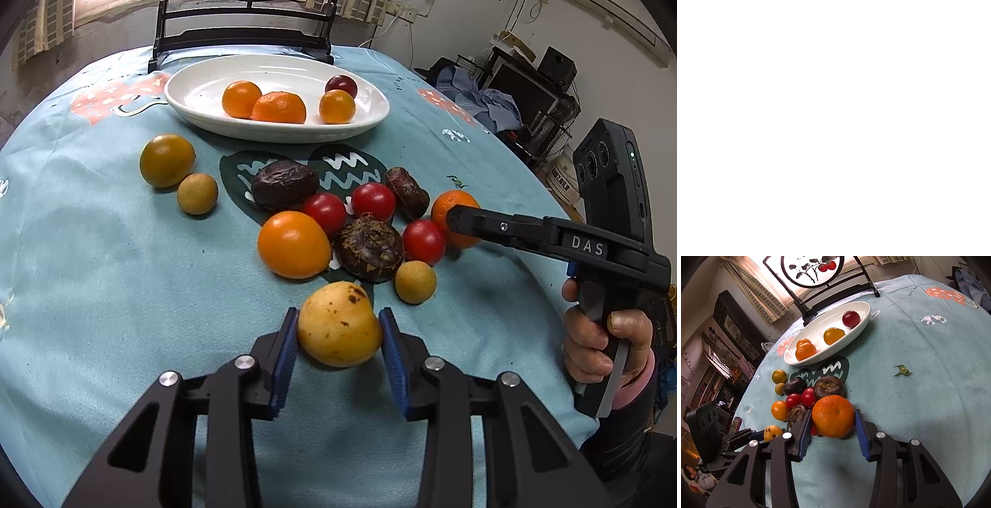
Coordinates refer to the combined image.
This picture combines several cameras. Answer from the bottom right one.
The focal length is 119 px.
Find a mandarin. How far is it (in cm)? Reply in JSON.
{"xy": [833, 416], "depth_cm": 10.6}
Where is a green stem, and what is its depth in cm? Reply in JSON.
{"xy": [901, 370], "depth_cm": 13.1}
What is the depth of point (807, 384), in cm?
22.3
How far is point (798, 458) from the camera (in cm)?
6.5
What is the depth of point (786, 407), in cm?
18.8
